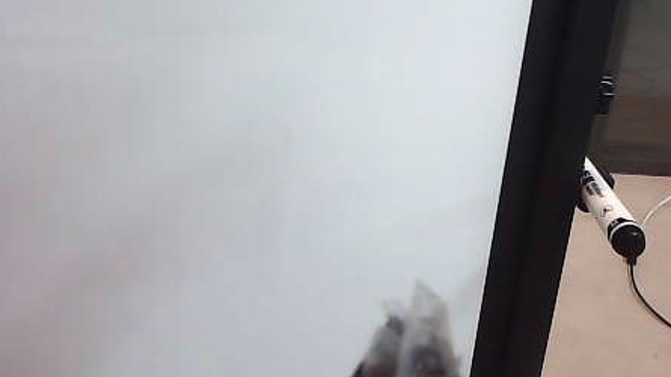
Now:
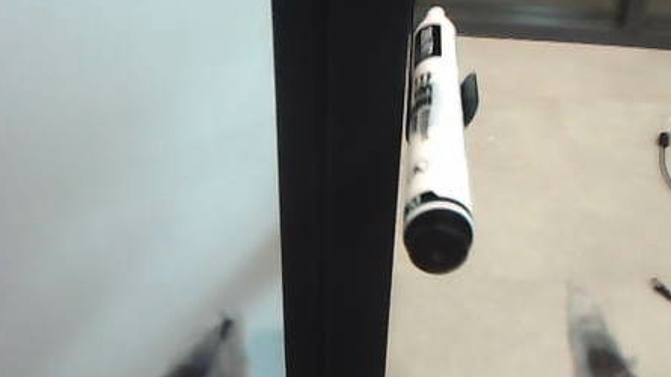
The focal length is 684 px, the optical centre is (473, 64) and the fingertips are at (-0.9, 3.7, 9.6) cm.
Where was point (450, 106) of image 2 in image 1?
[604, 183]
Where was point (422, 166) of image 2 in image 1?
[609, 208]
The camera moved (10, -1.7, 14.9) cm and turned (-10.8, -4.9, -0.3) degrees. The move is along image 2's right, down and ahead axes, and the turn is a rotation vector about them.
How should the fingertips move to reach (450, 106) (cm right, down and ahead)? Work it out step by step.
In image 1: (604, 183)
Lens distortion: small
With the camera's turn undone = (604, 183) rotated by (10.8, 4.9, 0.3) degrees = (663, 55)
Shift in x = 663 - 450 = 213 px
Pixels from centre = 663 - 473 = 190 px
Depth = (focal length * move right - pixels from centre * move ahead) / shift = (684 * 10 - 190 * 14.9) / 213 = (6840 - 2831) / 213 = 4009 / 213 = 18.8 cm
Right of the camera = (x - centre x) * depth / focal length = (450 - 473) * 18.8 / 684 = -0.6 cm
Down from the camera = (y - centre y) * depth / focal length = (106 - 64) * 18.8 / 684 = 1.2 cm
From the fingertips = (right, down, depth) - fingertips = (-0.6, 1.2, 18.8) - (-0.9, 3.7, 9.6) = (0.3, -2.5, 9.2) cm
Is that point where the fingertips would close? no
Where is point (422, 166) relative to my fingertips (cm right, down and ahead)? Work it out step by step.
In image 1: (609, 208)
Lens distortion: small
With the camera's turn undone = (609, 208) rotated by (10.8, 4.9, 0.3) degrees = (667, 79)
Shift in x = 667 - 422 = 245 px
Pixels from centre = 667 - 473 = 194 px
Depth = (focal length * move right - pixels from centre * move ahead) / shift = (684 * 10 - 194 * 14.9) / 245 = (6840 - 2890.6) / 245 = 3949.4 / 245 = 16.1 cm
Right of the camera = (x - centre x) * depth / focal length = (422 - 473) * 16.1 / 684 = -1.2 cm
Down from the camera = (y - centre y) * depth / focal length = (166 - 64) * 16.1 / 684 = 2.4 cm
From the fingertips = (right, down, depth) - fingertips = (-1.2, 2.4, 16.1) - (-0.9, 3.7, 9.6) = (-0.3, -1.3, 6.5) cm
Is that point where the fingertips would close? no
